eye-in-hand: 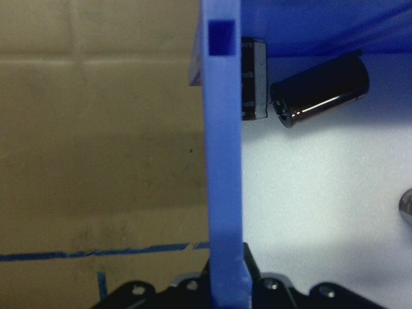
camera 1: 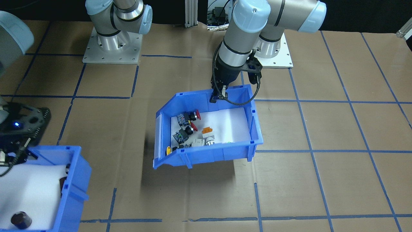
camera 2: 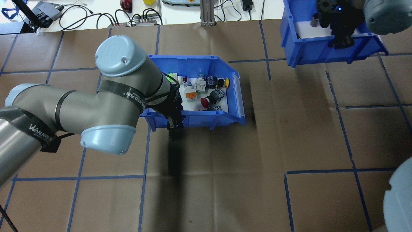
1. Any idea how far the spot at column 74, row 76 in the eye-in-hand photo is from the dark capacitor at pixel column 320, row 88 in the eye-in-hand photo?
10.0 inches.
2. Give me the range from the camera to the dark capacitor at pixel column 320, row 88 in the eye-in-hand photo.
10.0 inches.
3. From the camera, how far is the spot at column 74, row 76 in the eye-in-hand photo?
12.8 inches.
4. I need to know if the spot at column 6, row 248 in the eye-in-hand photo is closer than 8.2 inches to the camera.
Nope.
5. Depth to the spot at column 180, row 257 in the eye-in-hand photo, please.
15.0 inches.
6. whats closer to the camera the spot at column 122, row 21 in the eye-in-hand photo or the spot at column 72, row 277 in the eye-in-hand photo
The spot at column 122, row 21 in the eye-in-hand photo.
